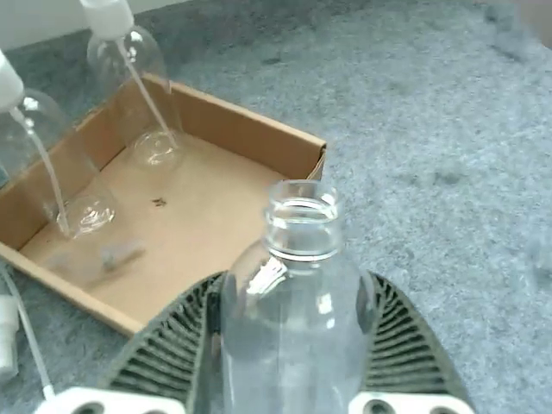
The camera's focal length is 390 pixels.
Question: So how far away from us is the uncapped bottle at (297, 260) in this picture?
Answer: 107 millimetres

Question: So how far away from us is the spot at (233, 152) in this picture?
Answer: 308 millimetres

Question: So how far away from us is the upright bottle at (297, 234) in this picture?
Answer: 107 millimetres

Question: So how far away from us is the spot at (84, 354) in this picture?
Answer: 220 millimetres

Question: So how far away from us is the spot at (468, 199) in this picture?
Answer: 286 millimetres

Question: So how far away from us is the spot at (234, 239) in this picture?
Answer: 263 millimetres

